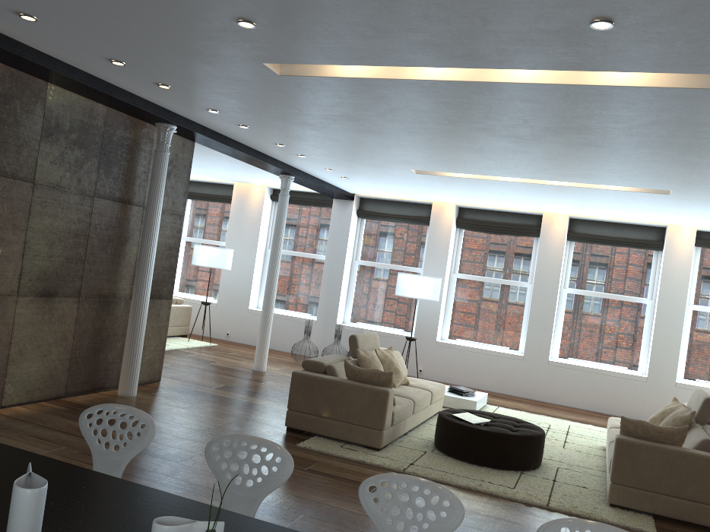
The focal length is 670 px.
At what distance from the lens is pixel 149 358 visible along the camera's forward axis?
25.5 ft

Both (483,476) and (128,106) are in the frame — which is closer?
(483,476)

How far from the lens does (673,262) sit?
10203mm

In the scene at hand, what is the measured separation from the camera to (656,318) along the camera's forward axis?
33.6ft

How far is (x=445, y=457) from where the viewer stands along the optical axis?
636 centimetres

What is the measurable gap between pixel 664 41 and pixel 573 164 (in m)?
3.39

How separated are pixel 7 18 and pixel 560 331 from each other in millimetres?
9048

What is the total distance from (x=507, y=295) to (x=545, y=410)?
2.13 meters

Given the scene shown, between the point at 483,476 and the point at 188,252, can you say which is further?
the point at 188,252

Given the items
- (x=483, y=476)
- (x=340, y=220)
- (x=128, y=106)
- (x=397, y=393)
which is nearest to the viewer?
(x=483, y=476)

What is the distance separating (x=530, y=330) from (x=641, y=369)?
1.78 metres

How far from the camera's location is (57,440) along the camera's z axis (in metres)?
5.24

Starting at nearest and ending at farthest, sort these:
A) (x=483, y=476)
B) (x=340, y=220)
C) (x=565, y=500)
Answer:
(x=565, y=500), (x=483, y=476), (x=340, y=220)

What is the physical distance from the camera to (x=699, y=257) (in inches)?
410

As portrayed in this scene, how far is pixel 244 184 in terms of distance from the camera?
12829 mm

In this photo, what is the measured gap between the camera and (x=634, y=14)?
10.4 feet

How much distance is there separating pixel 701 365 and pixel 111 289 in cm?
856

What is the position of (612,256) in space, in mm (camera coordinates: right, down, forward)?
(4134, -152, 10855)

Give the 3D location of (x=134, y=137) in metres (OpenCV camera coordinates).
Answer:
(-2.32, -1.35, 7.06)

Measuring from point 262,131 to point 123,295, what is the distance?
7.59ft

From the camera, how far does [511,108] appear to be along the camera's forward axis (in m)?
5.03

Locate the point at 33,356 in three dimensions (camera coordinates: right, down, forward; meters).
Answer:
(-2.95, 0.83, 6.17)

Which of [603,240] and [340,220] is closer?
[603,240]
